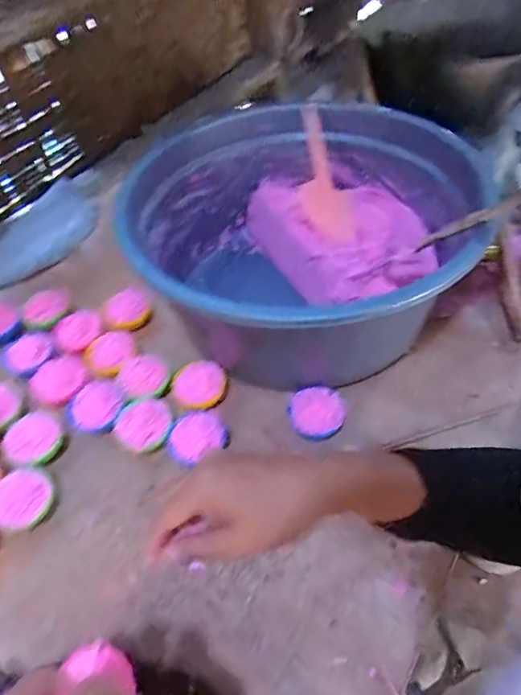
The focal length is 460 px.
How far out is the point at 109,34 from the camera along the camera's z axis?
0.842 m

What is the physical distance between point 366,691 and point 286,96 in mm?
1352

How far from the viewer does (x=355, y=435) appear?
51.6cm

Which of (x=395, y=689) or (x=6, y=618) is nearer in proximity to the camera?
(x=395, y=689)

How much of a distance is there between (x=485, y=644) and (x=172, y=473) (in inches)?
39.69

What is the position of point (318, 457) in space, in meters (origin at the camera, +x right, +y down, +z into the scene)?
(0.065, 0.122, 0.515)

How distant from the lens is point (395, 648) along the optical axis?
0.381 meters

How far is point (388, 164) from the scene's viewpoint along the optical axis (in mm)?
621

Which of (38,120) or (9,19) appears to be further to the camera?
(38,120)

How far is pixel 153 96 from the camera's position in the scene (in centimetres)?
93.6

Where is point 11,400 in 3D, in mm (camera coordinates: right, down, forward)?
(-286, 61, 533)

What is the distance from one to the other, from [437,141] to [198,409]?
428 millimetres

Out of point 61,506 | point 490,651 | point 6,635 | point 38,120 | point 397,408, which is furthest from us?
point 490,651

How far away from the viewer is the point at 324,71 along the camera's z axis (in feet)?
4.021

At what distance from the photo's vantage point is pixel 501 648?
1.054 meters

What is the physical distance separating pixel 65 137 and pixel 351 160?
0.550 metres

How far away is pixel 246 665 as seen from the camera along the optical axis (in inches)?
15.14

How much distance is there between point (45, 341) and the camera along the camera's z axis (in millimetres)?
580

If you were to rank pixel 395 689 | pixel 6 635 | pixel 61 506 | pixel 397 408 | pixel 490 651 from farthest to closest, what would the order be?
pixel 490 651 > pixel 397 408 > pixel 61 506 > pixel 6 635 > pixel 395 689

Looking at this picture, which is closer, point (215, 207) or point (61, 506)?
point (61, 506)

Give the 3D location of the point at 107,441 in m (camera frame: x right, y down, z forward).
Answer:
(-0.164, 0.100, 0.497)

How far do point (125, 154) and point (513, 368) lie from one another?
81.8 centimetres

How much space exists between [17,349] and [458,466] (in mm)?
509
